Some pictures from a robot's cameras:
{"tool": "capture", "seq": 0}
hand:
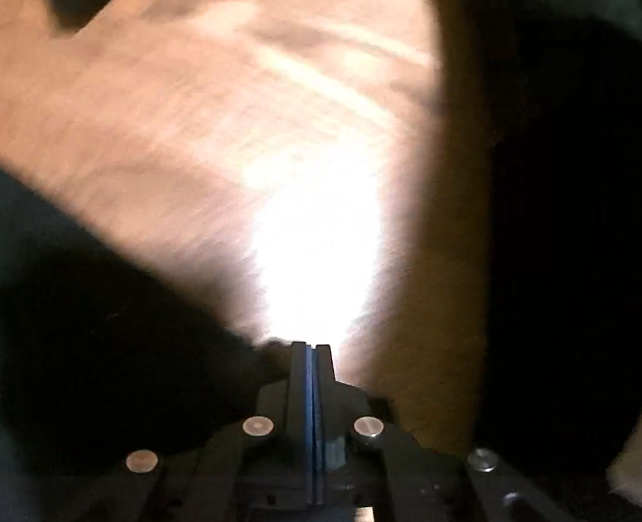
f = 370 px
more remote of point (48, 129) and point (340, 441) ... point (48, 129)
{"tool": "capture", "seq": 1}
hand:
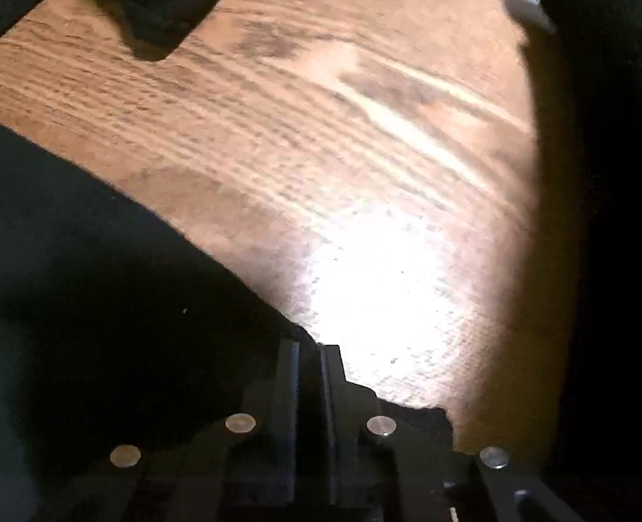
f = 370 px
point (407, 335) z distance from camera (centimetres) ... 15.1
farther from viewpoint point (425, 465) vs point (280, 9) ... point (280, 9)
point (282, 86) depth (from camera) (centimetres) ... 16.1
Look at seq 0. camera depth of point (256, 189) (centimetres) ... 18.2
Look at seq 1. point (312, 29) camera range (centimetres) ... 17.1
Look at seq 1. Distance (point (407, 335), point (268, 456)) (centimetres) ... 9.2
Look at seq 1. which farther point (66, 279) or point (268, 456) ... point (66, 279)
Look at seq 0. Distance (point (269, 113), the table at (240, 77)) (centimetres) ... 2.9
